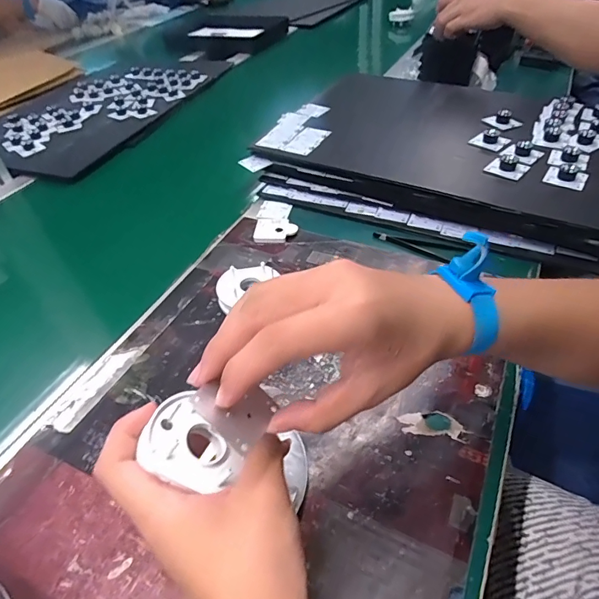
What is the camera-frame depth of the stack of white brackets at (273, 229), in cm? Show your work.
Edges: (254, 230), (298, 230)
Actual size across the line of sight ≈ 5.9 cm
Size in the image = 298 - 254 = 44 px
Focal length ≈ 430 px
Depth = focal length · actual size / size in the image = 430 · 5.9 / 44 = 57.7 cm
